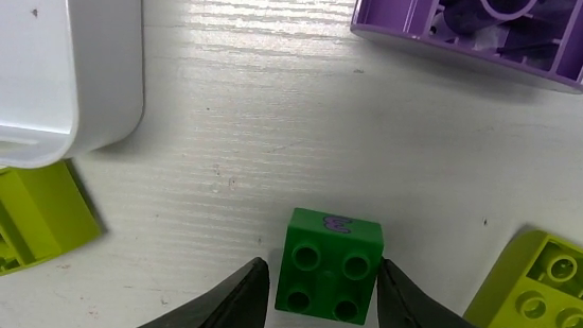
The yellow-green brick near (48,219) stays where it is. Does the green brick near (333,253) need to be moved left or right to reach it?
left
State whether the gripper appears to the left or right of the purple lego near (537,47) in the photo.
left
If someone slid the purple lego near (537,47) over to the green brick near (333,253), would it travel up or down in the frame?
down
